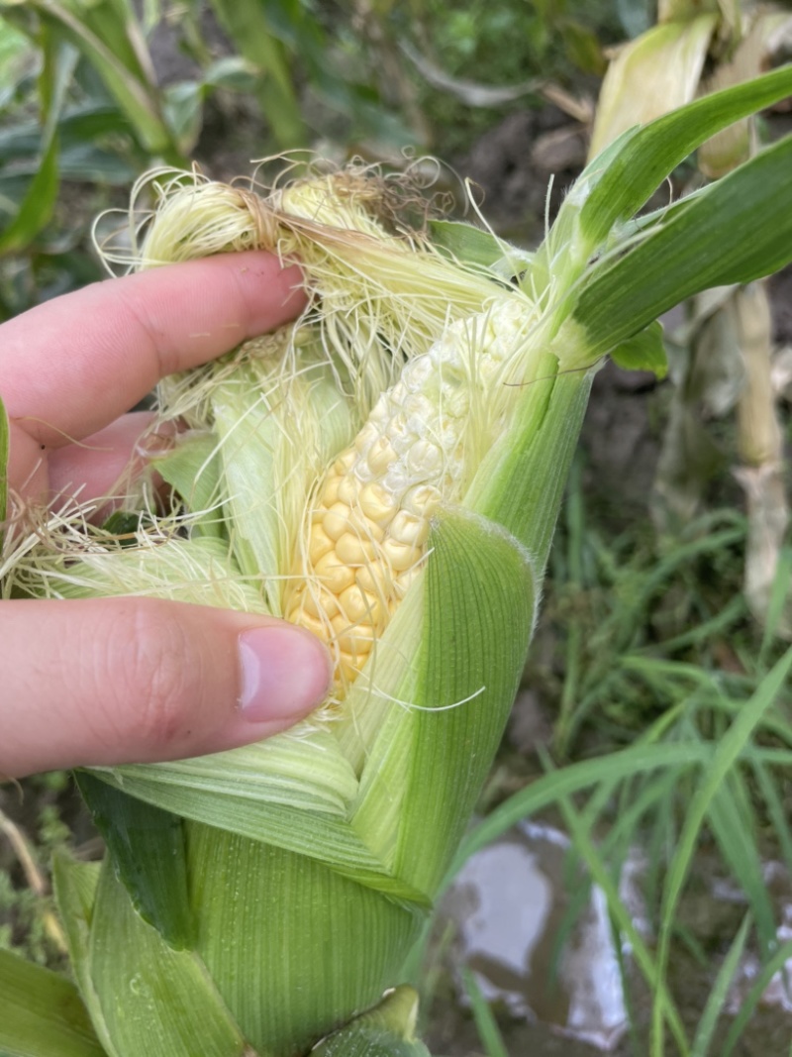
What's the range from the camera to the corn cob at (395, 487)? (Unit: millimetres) 153 mm from the camera.
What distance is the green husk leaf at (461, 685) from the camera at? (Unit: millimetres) Its depth is about 136 mm.
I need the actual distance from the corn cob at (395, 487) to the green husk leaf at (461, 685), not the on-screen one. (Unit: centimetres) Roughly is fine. ~3 cm
